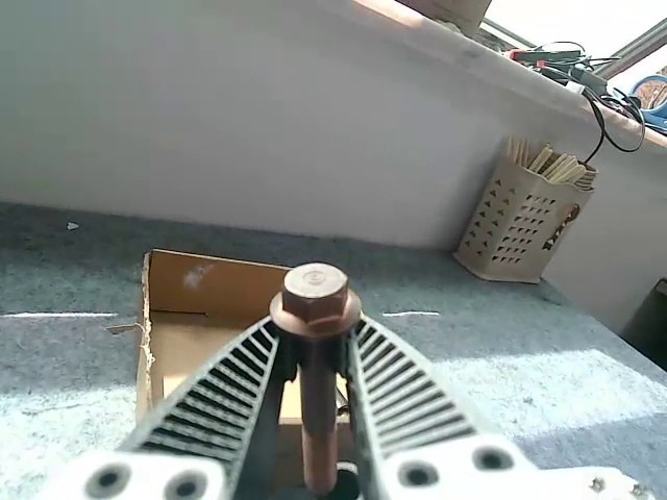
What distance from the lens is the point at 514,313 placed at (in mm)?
599

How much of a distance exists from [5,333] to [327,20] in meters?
0.365

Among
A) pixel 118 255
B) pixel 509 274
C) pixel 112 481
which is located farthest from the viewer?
pixel 509 274

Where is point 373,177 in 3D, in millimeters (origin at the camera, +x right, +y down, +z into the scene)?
(49, -88, 570)

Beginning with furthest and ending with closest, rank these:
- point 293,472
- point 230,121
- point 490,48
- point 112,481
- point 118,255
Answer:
point 490,48 → point 230,121 → point 118,255 → point 293,472 → point 112,481

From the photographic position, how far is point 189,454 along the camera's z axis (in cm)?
8.2

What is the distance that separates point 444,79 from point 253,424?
51.9cm

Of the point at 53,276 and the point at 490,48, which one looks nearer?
the point at 53,276

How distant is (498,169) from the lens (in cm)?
62.6

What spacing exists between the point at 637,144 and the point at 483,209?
27.1 cm

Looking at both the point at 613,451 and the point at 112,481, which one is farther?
the point at 613,451

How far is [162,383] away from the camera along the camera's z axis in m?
0.294

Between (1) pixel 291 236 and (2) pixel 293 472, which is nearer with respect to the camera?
(2) pixel 293 472

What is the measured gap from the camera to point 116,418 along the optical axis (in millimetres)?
264

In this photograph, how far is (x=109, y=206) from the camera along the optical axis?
453 mm

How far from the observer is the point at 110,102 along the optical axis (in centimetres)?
40.4

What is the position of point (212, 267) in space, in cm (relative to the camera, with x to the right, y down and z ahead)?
(-8.9, 1.3, 34.6)

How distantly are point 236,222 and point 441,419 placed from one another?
1.502ft

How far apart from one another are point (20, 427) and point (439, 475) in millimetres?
248

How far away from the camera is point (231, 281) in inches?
14.12

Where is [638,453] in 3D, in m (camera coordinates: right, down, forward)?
(0.274, 0.183, 0.420)

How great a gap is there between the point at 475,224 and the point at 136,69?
18.20 inches

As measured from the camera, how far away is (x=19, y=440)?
0.233m
